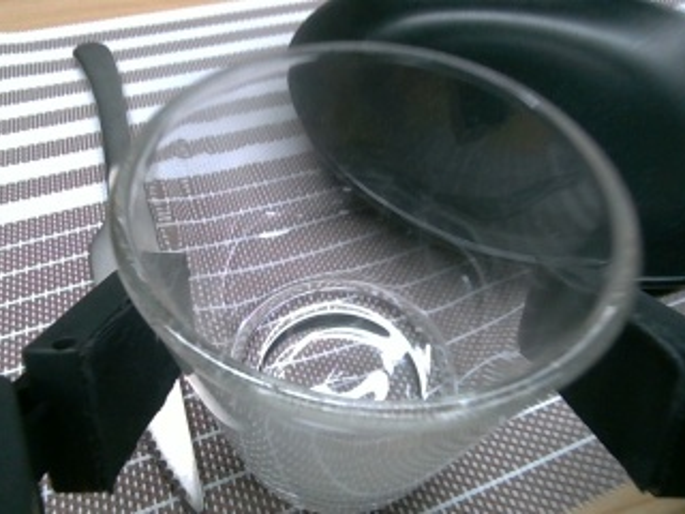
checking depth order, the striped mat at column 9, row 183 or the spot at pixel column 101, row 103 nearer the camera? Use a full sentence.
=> Between the striped mat at column 9, row 183 and the spot at pixel column 101, row 103, the one more in the foreground is the striped mat at column 9, row 183.
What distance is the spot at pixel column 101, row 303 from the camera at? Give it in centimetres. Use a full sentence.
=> The spot at pixel column 101, row 303 appears at a camera distance of 7.5 centimeters.
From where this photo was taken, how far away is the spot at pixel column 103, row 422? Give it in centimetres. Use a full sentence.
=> Seen from the camera, the spot at pixel column 103, row 422 lies at a depth of 6.8 centimeters.
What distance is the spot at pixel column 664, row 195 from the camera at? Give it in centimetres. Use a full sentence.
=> Judging by eye, the spot at pixel column 664, row 195 is 18.0 centimeters from the camera.
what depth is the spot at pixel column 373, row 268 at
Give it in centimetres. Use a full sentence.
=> The estimated depth of the spot at pixel column 373, row 268 from the camera is 14.3 centimeters.
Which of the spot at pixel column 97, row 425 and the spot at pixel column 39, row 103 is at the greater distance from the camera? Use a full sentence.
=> Comparing the spot at pixel column 39, row 103 and the spot at pixel column 97, row 425, the more distant object is the spot at pixel column 39, row 103.
